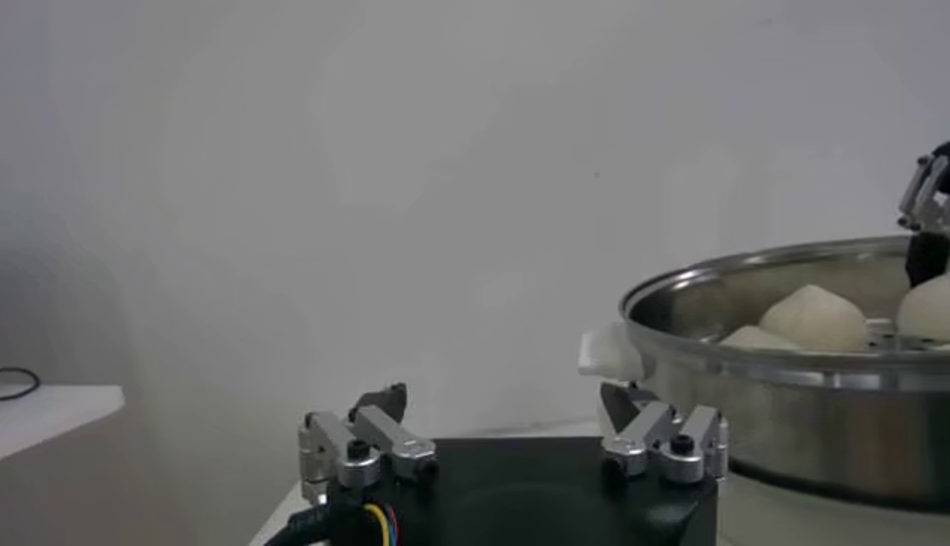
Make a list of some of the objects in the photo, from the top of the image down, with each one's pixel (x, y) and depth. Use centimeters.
1. white steamed bun: [811, 318]; 37.4 cm
2. white steamed bun: [745, 337]; 34.0 cm
3. metal steamer pot: [872, 426]; 21.8 cm

